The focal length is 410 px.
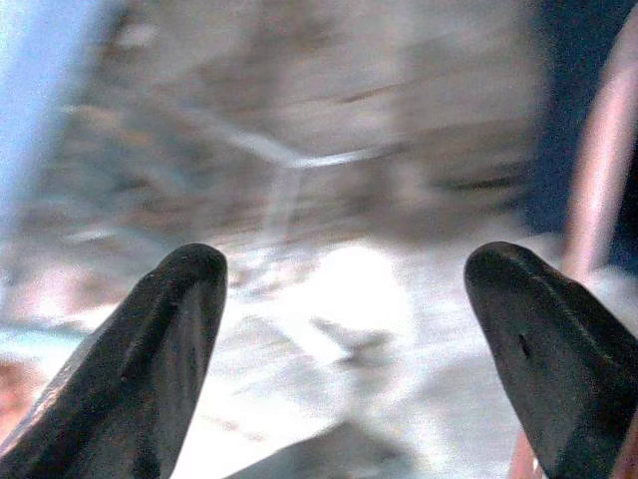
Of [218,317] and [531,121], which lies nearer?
[218,317]

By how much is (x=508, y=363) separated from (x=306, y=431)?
81.1cm

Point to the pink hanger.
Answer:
[598,170]

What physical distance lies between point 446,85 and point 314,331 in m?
0.617

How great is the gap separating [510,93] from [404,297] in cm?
47.2

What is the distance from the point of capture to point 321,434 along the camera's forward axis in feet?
2.596

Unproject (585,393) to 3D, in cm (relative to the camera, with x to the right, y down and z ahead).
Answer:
(3.9, 2.3, 6.0)

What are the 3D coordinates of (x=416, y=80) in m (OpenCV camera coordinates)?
(0.220, -0.375, 0.944)

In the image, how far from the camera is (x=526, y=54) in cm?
82.6

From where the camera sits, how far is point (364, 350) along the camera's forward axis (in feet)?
2.646

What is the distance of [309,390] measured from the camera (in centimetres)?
83.0

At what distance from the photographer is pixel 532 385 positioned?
2.89 inches

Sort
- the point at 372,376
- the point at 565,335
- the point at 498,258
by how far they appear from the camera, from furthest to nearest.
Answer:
the point at 372,376 > the point at 498,258 > the point at 565,335

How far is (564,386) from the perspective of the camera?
6.5 cm

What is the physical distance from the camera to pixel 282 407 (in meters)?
0.843

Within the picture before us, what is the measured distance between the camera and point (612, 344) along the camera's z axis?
0.061 m

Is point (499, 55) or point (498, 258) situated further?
point (499, 55)

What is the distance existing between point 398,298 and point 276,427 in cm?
36.8
